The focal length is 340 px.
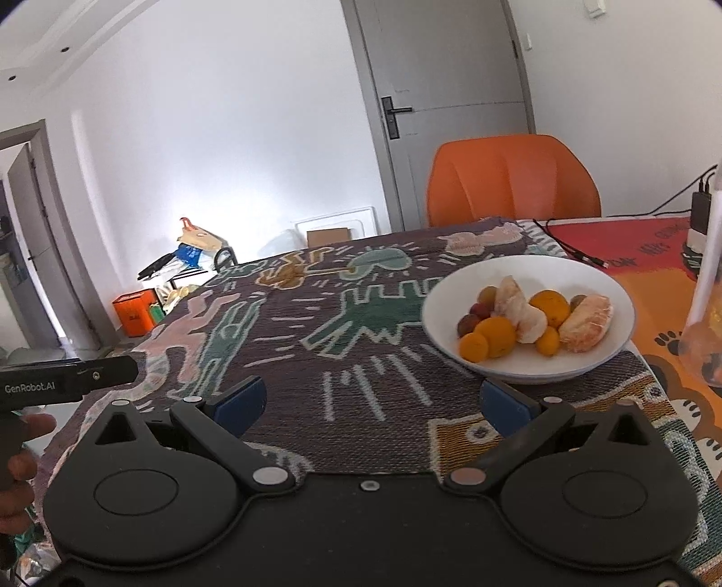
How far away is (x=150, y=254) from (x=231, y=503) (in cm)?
264.6

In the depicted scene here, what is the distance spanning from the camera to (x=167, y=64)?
1462 millimetres

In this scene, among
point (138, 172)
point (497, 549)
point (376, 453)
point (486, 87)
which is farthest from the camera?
point (138, 172)

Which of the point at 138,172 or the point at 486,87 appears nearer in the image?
the point at 486,87

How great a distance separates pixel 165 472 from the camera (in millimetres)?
51

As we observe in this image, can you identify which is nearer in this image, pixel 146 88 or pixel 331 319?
pixel 331 319

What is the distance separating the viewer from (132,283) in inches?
88.48

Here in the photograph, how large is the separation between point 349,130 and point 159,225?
1466 millimetres

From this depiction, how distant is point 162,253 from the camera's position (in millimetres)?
2098

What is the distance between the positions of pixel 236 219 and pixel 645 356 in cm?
209.0

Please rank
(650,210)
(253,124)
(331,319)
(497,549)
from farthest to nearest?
(253,124), (650,210), (331,319), (497,549)

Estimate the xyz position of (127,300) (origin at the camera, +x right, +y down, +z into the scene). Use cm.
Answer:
(-188.3, 1.6, 211.3)

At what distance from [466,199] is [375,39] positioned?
1.25 meters

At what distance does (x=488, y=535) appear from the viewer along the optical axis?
0.133ft

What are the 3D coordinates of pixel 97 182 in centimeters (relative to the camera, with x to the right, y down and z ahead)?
(-212.5, -90.3, 185.7)

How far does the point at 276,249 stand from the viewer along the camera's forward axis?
5.863 ft

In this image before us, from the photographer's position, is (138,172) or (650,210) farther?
(138,172)

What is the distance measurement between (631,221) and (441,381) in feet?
1.86

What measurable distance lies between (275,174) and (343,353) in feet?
5.61

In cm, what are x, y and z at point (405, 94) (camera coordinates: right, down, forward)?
(18.1, -106.1, 151.9)

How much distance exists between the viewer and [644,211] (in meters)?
0.78

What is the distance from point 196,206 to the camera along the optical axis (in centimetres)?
191.8

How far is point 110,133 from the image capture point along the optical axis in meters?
1.68
